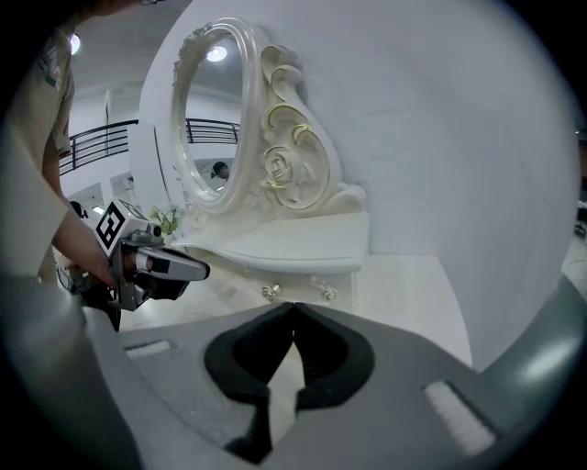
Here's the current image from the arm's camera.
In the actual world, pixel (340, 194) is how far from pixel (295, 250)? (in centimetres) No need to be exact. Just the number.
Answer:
12
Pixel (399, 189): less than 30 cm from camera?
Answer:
yes
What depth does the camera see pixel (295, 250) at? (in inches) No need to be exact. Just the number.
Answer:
5
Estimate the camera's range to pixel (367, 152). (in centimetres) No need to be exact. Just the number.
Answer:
18
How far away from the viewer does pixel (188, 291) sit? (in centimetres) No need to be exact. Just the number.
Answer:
27
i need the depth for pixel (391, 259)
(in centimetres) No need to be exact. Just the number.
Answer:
21
